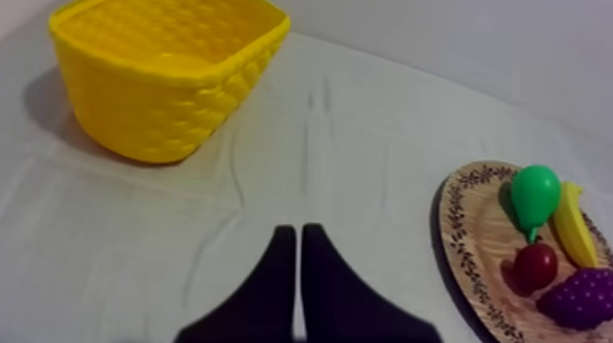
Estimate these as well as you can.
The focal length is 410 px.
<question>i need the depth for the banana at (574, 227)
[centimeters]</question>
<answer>44.1 centimetres</answer>
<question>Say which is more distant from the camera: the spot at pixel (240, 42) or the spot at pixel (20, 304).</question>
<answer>the spot at pixel (240, 42)</answer>
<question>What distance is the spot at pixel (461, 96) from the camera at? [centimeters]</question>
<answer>67.7 centimetres</answer>
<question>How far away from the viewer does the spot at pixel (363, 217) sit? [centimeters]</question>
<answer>40.2 centimetres</answer>
